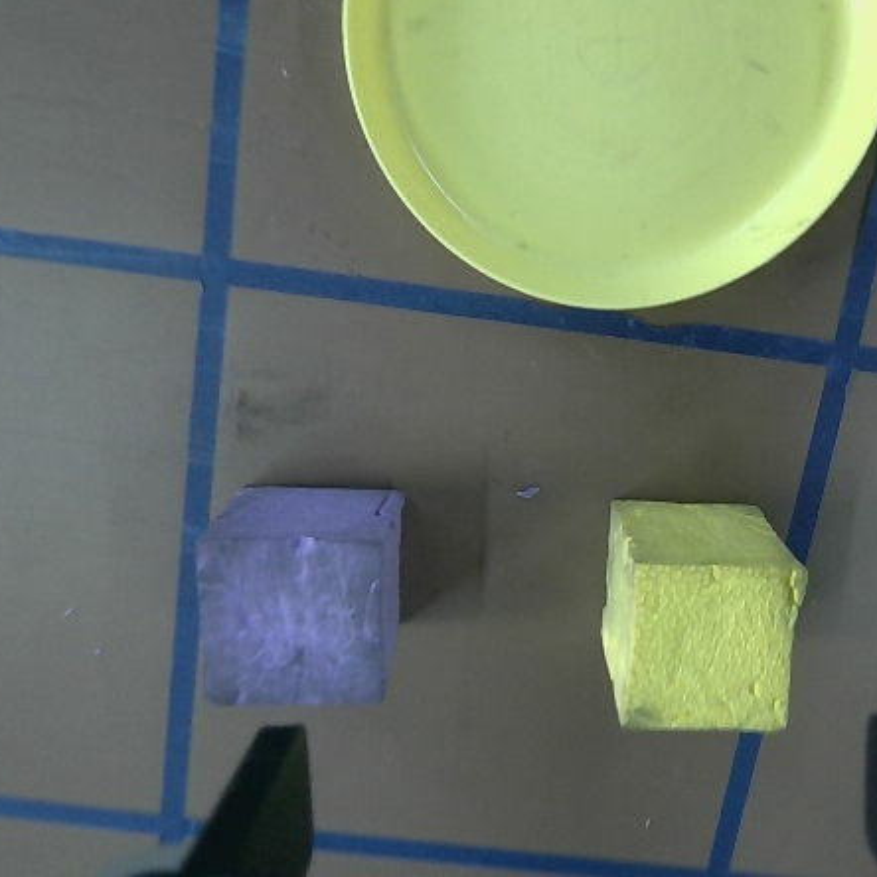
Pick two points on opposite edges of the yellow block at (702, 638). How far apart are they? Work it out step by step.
Actual size ≈ 8.3 cm
Endpoints: (699, 730), (707, 505)
Size in pixels = √((707 − 699)² + (730 − 505)²) = 225 px
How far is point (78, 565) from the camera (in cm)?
35.9
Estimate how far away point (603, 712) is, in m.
0.382
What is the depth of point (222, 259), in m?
0.333
